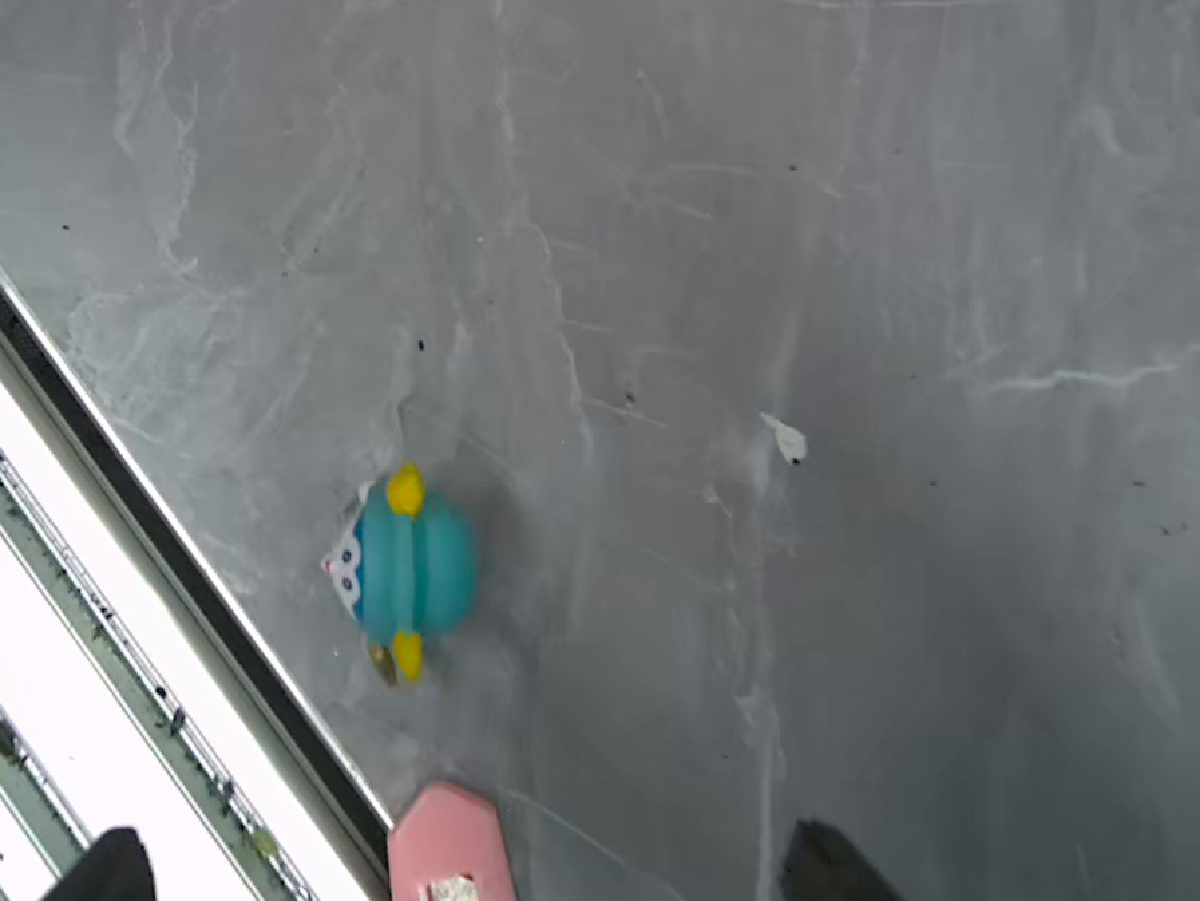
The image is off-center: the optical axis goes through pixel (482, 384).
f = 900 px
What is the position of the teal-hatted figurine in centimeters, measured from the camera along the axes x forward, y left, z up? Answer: (16.2, 1.0, -3.5)
